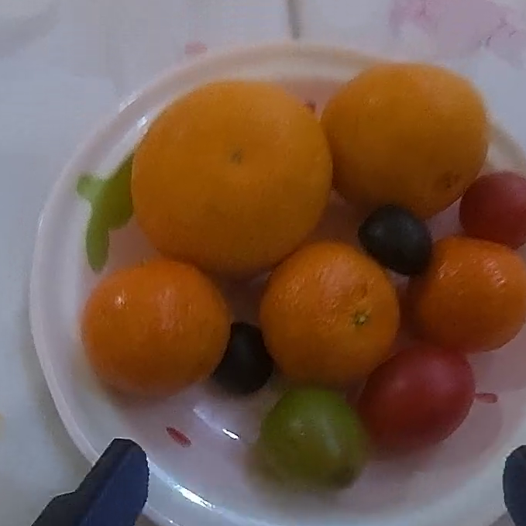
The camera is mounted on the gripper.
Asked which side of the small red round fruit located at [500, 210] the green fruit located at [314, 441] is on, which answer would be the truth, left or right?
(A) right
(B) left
(B)
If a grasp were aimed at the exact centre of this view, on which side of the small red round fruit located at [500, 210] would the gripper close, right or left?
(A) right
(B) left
(B)
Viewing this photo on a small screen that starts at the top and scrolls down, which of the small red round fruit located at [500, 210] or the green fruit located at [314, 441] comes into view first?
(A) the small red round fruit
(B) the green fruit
(A)
